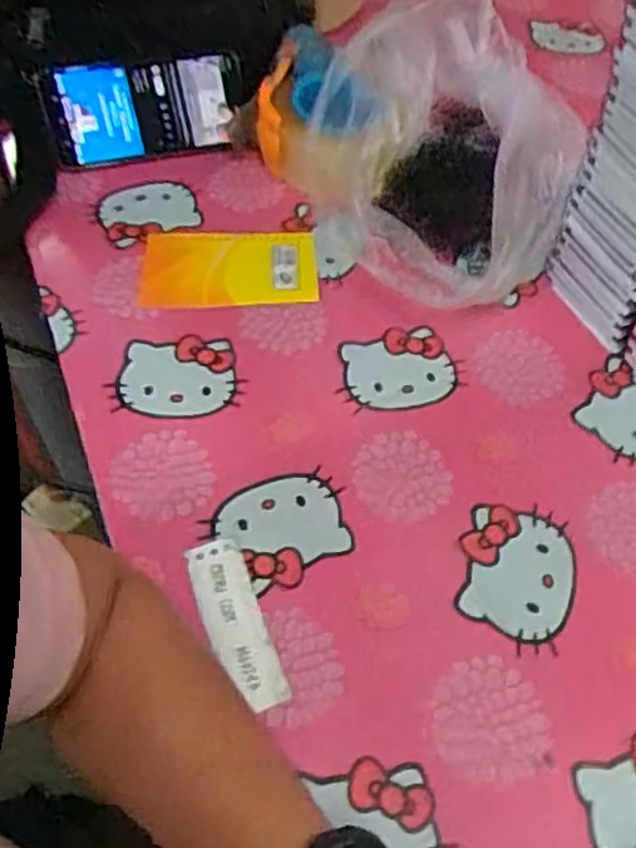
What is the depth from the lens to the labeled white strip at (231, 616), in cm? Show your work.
Edges: (205, 542), (265, 711)
Real span across the line of sight ≈ 10.1 cm
Span in pixels = √((265 - 205)² + (711 - 542)²) = 179 px
Focal length ≈ 790 px
Distance = focal length · real span / span in pixels = 790 · 10.1 / 179 = 44.6 cm
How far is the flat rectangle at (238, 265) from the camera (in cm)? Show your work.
Edges: (138, 270), (317, 270)
Real span across the line of sight ≈ 14.0 cm
Span in pixels = 317 - 138 = 179 px
Distance = focal length · real span / span in pixels = 790 · 14.0 / 179 = 61.8 cm
